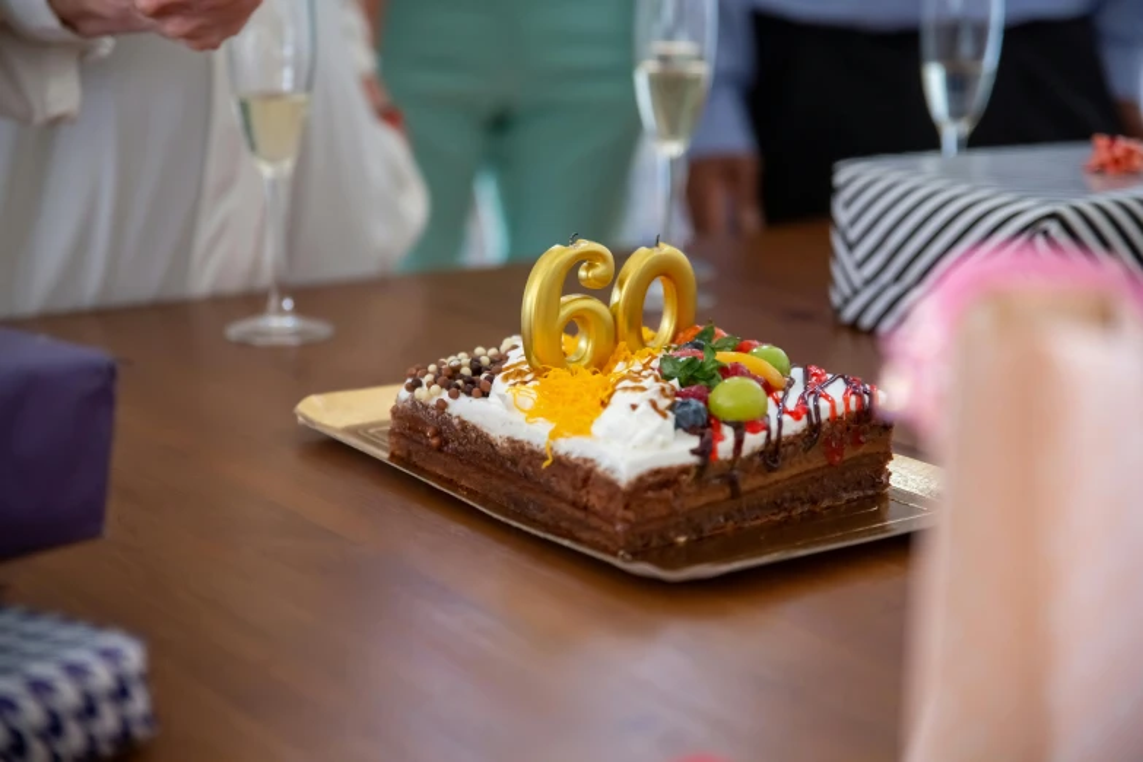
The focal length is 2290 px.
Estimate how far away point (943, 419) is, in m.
0.841
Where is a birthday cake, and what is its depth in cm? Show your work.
Location: (640, 418)
Opposite edges: (399, 396), (889, 444)
Span in the image = √((889 − 399)² + (444 − 396)²) = 492 px
Physical span ≈ 25.8 cm
Depth = focal length × physical span / span in the image = 2290 × 25.8 / 492 = 120.1 cm
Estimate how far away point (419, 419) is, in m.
1.263
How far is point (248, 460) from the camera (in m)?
1.306
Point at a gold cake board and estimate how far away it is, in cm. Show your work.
Location: (667, 561)
Opposite edges: (299, 421), (926, 526)
Span in the image = √((926 − 299)² + (526 − 421)²) = 636 px
Physical span ≈ 32.9 cm
Depth = focal length × physical span / span in the image = 2290 × 32.9 / 636 = 118.5 cm
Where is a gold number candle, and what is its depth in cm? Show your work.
Location: (568, 308)
Opposite edges: (558, 367), (580, 240)
Span in the image = √((580 − 558)² + (367 − 240)²) = 129 px
Physical span ≈ 7.0 cm
Depth = focal length × physical span / span in the image = 2290 × 7.0 / 129 = 124.3 cm
